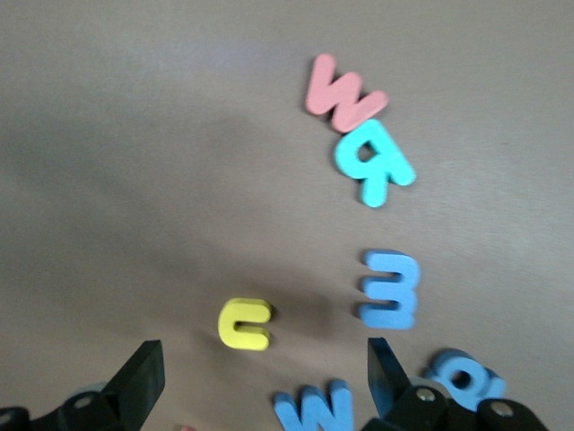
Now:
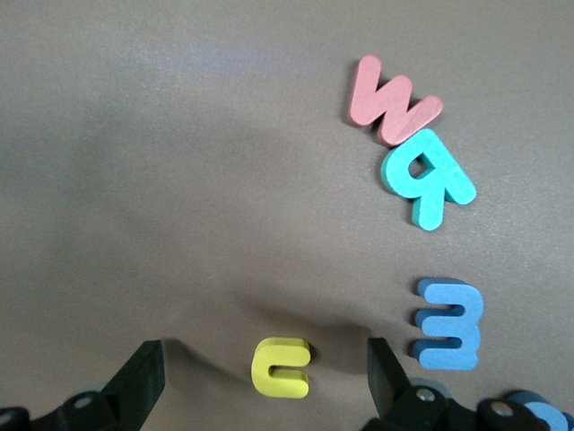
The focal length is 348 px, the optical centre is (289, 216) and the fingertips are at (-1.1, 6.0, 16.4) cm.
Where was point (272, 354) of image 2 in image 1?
[237, 311]
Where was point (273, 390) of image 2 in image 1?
[236, 342]
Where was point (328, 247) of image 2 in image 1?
[288, 220]
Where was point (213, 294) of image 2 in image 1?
[187, 259]
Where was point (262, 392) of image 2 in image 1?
[227, 344]
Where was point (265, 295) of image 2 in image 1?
[233, 261]
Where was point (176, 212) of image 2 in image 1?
[156, 186]
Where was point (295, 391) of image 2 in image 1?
[256, 344]
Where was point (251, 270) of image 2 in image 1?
[221, 239]
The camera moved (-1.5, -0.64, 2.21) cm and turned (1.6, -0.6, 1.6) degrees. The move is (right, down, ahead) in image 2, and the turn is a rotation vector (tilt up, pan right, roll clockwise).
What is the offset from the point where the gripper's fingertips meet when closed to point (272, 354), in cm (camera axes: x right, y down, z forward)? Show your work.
Same point in image 1: (237, 311)
Lens distortion: small
Without the rotation = (237, 311) rotated by (-1.6, 0.6, -1.6) degrees = (243, 323)
Parallax in y = 323 - 354 = -31 px
Pixels from centre = 323 - 216 = 107 px
Depth = (focal length * move down - pixels from centre * move ahead) / parallax = (348 * (-0.64) - 107 * 2.21) / (-31) = (-222.72 - 236.47) / (-31) = -459.19 / (-31) = 14.8 cm
Right of the camera = (x - centre x) * depth / focal length = (272 - 289) * 14.8 / 348 = -0.7 cm
Down from the camera = (y - centre y) * depth / focal length = (354 - 216) * 14.8 / 348 = 5.9 cm
Offset = (right, down, depth) - fingertips = (-0.7, 5.9, 14.8) - (-1.1, 6.0, 16.4) = (0.4, -0.1, -1.6) cm
Between the fingers? yes
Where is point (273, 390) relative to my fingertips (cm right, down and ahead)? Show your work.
Same point in image 1: (236, 342)
Lens distortion: small
Without the rotation = (236, 342) rotated by (-1.6, 0.6, -1.6) degrees = (243, 354)
Parallax in y = 354 - 390 = -36 px
Pixels from centre = 354 - 216 = 138 px
Depth = (focal length * move down - pixels from centre * move ahead) / parallax = (348 * (-0.64) - 138 * 2.21) / (-36) = (-222.72 - 304.98) / (-36) = -527.7 / (-36) = 14.7 cm
Right of the camera = (x - centre x) * depth / focal length = (273 - 289) * 14.7 / 348 = -0.7 cm
Down from the camera = (y - centre y) * depth / focal length = (390 - 216) * 14.7 / 348 = 7.3 cm
Offset = (right, down, depth) - fingertips = (-0.7, 7.3, 14.7) - (-1.1, 6.0, 16.4) = (0.4, 1.3, -1.7) cm
Between the fingers? maybe
